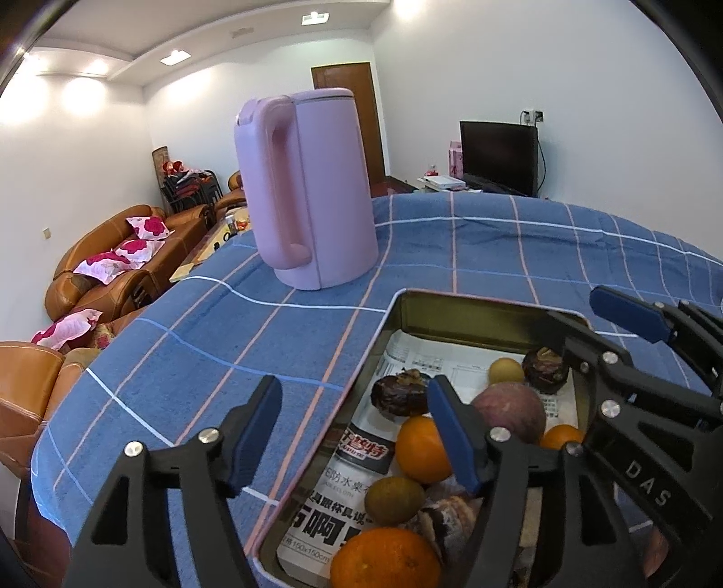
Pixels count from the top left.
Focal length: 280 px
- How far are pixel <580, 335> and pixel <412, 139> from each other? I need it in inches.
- ~136.2 in
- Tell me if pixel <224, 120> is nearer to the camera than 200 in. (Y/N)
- Y
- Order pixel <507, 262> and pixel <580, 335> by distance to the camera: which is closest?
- pixel <580, 335>
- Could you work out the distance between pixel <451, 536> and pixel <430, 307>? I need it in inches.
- ~6.2 in
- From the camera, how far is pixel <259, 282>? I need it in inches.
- ~12.9 in
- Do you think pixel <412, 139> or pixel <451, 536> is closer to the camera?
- pixel <451, 536>
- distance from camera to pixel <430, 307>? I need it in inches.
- ~8.1 in
